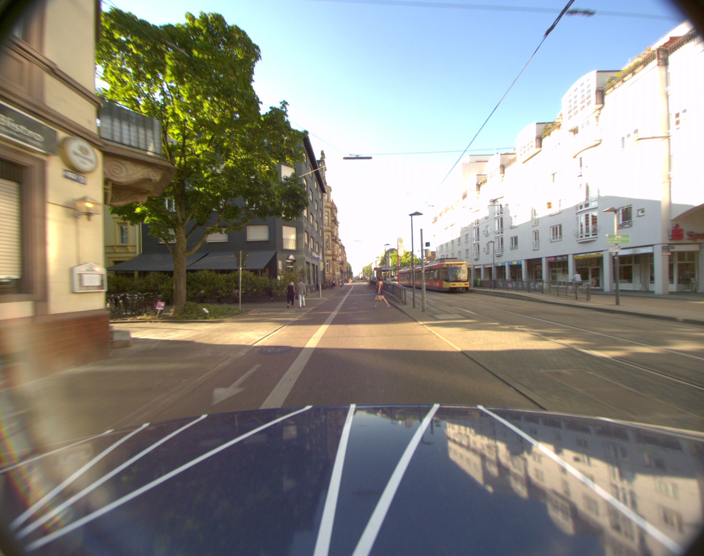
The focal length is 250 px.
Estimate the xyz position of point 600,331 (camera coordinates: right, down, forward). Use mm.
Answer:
(7330, 1491, 7329)

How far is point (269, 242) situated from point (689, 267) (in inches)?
1309

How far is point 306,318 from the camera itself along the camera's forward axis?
1117cm

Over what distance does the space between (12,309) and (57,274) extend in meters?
0.78

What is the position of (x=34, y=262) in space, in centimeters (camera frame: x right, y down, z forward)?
(-500, -28, 388)

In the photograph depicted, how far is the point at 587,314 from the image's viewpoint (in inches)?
410

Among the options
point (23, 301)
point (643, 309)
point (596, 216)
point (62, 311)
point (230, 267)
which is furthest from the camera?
point (596, 216)

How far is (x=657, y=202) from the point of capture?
1679 cm

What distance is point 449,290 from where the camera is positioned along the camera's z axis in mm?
23349

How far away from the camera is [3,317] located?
355 cm

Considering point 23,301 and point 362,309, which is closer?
point 23,301

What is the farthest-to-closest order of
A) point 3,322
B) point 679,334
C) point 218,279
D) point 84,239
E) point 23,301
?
1. point 218,279
2. point 679,334
3. point 84,239
4. point 23,301
5. point 3,322

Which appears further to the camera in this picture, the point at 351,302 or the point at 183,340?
the point at 351,302

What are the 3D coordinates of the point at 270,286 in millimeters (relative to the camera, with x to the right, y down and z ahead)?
(-5720, 392, 17140)

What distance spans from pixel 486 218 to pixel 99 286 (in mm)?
43574

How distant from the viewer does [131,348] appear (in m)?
5.96

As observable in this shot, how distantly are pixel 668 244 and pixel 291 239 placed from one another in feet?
91.1

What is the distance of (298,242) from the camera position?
75.6 ft

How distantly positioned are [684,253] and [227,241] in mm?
35873

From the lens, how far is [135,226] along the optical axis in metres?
13.0

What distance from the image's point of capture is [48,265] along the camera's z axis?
160 inches

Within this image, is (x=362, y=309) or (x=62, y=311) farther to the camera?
(x=362, y=309)

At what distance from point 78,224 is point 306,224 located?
2109cm
